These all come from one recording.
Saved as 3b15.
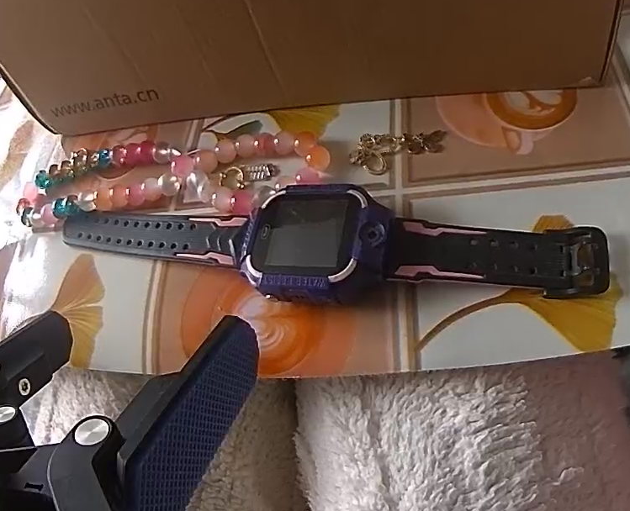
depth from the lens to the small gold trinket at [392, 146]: 0.18m
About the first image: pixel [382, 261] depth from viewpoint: 0.15m
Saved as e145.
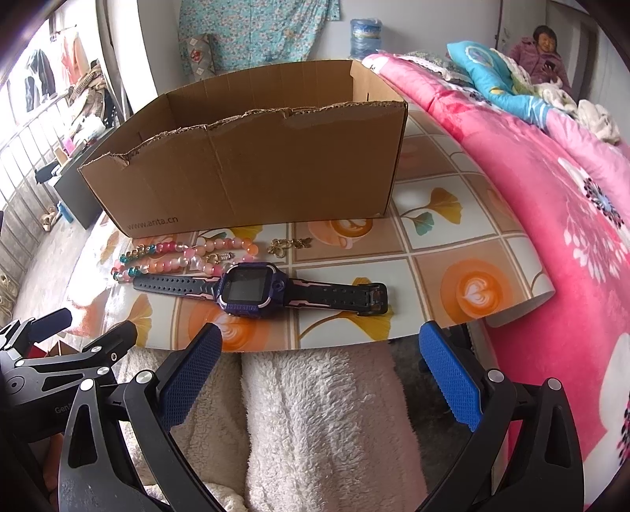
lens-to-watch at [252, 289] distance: 0.15m
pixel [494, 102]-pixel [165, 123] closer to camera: pixel [165, 123]
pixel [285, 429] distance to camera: 0.14m
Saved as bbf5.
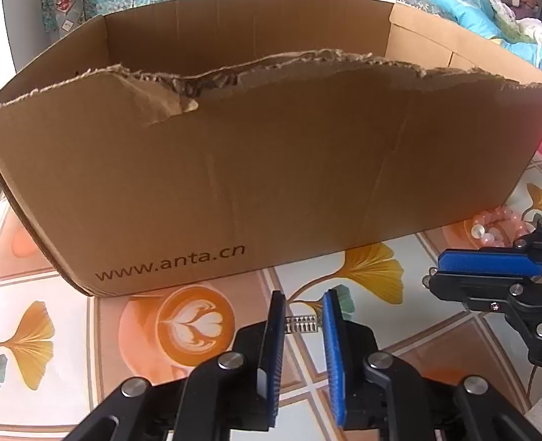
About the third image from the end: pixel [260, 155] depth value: 0.20m
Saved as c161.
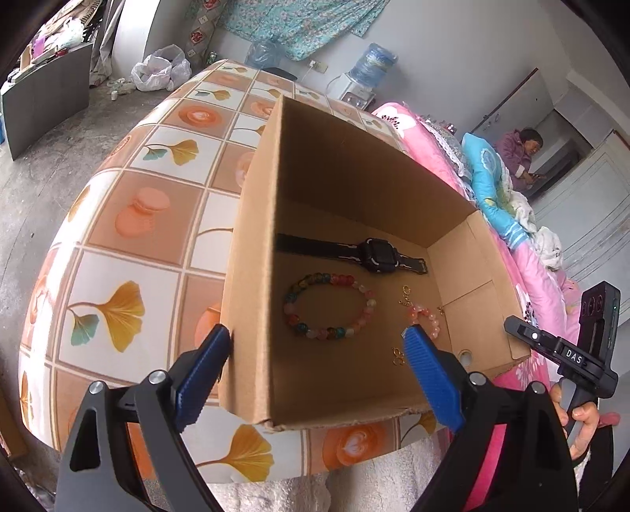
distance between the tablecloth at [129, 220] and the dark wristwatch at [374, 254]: 0.25m
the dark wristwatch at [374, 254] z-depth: 0.27m
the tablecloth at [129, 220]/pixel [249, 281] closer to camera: pixel [249, 281]
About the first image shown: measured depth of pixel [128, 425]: 0.09m
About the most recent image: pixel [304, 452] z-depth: 0.15m
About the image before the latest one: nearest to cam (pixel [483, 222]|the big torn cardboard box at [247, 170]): the big torn cardboard box at [247, 170]
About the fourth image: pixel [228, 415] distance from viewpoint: 0.14m
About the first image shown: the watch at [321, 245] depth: 0.16m
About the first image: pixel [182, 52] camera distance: 0.19m
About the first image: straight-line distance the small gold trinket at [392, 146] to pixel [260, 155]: 0.05m
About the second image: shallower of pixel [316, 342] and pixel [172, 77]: pixel [316, 342]
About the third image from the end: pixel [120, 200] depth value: 0.16m
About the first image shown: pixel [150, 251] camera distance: 0.19m
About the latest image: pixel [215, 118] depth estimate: 0.28m
